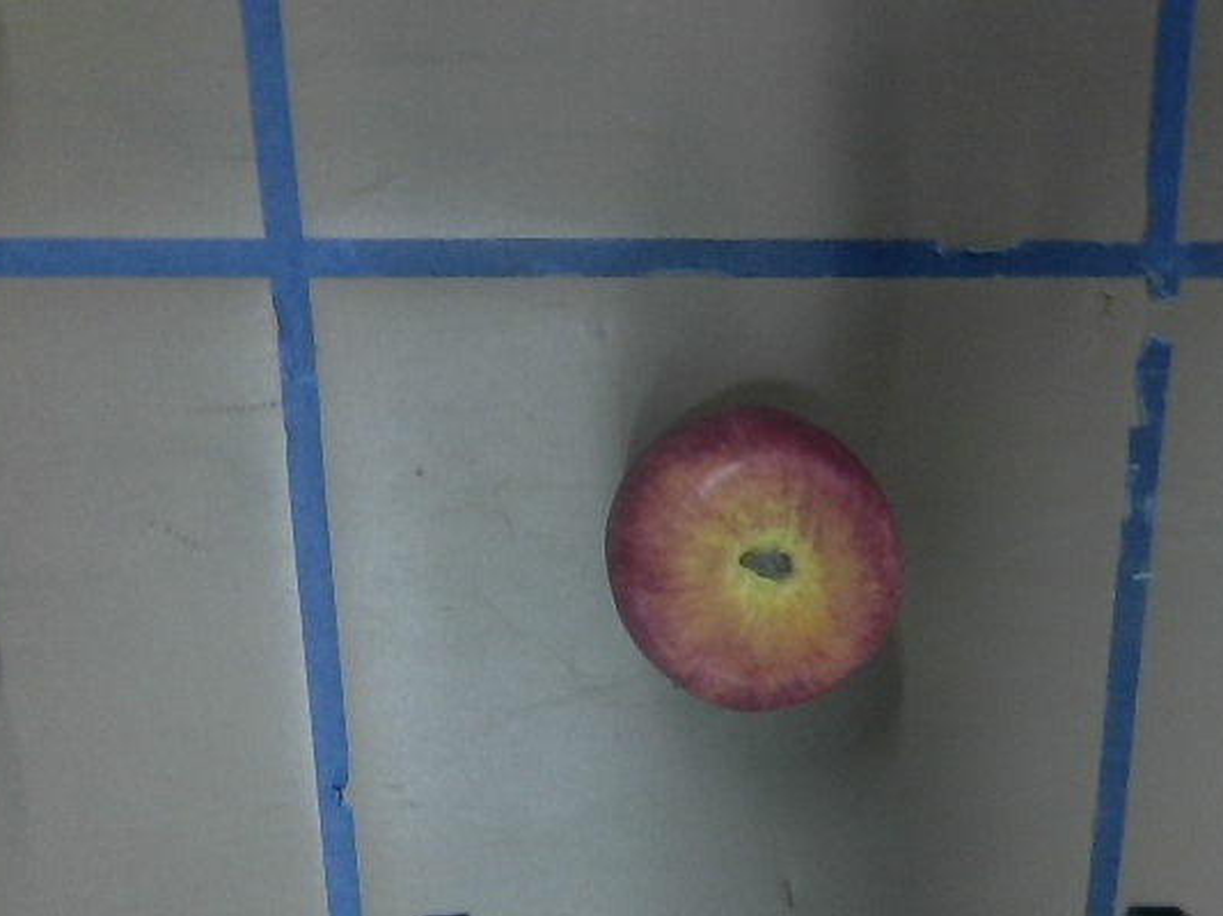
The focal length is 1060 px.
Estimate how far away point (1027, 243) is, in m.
0.293
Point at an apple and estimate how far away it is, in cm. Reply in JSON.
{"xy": [752, 532], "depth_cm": 24.5}
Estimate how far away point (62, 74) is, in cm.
26.9
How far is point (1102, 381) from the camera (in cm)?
30.3
